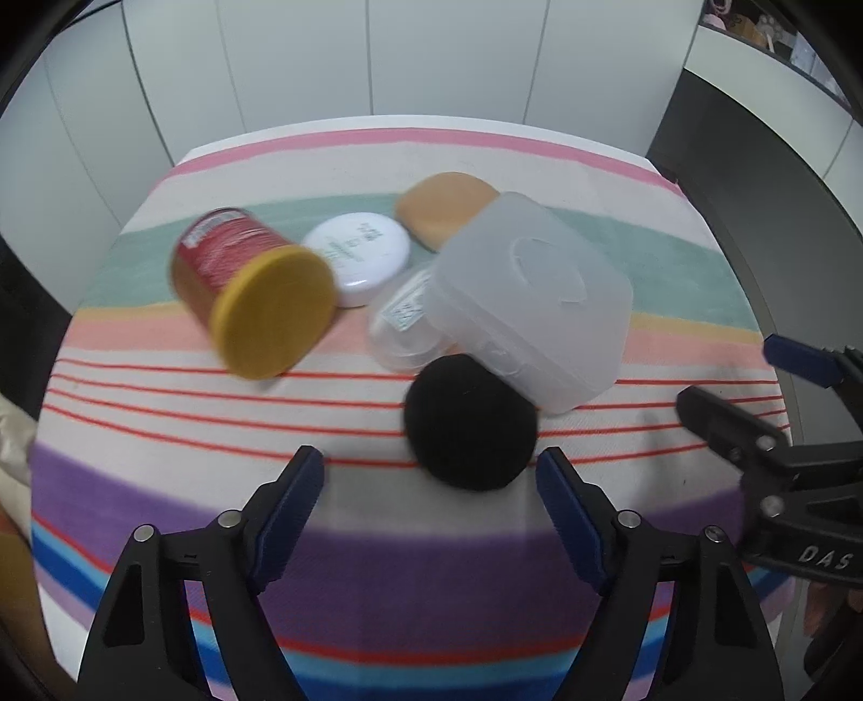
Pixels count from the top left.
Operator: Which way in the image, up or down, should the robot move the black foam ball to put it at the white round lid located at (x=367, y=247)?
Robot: up
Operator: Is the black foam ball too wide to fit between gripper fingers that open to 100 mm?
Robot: no
